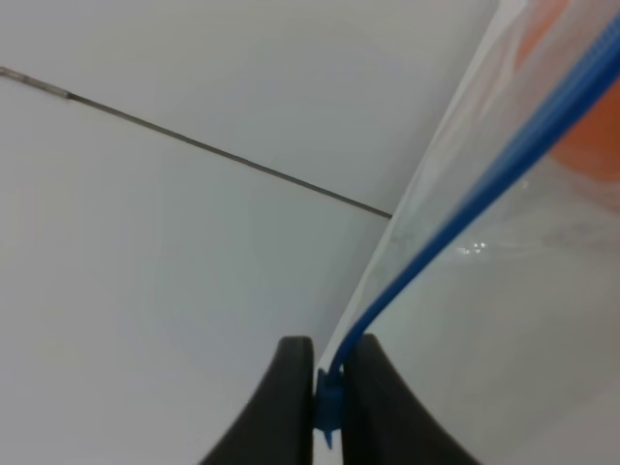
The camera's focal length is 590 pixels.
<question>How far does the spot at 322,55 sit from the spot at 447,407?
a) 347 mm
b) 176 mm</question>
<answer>b)</answer>
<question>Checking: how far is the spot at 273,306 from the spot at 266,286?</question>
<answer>12 mm</answer>
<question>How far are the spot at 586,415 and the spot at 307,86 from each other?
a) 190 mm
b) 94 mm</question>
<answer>a)</answer>
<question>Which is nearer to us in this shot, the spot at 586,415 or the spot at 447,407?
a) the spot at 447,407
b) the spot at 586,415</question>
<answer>b)</answer>
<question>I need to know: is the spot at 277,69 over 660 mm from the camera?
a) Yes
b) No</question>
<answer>b)</answer>
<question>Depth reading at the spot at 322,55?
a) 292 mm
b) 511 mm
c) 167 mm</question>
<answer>a)</answer>
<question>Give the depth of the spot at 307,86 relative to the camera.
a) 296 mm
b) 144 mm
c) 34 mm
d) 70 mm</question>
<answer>a)</answer>
